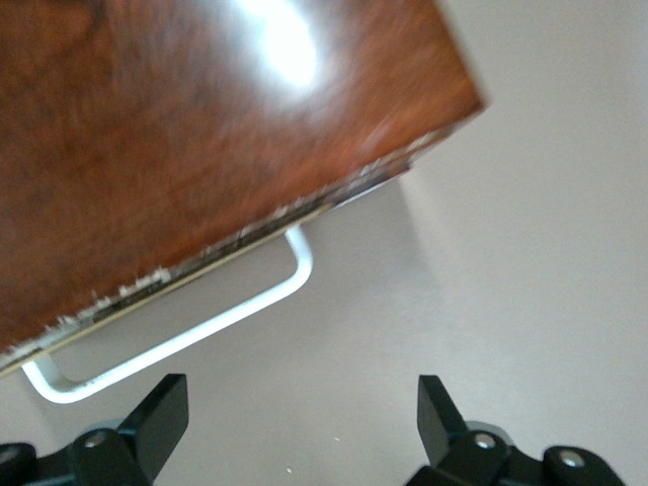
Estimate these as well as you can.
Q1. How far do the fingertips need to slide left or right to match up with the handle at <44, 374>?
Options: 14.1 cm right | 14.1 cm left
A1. 14.1 cm left

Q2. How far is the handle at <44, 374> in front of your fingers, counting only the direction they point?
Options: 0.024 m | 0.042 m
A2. 0.042 m

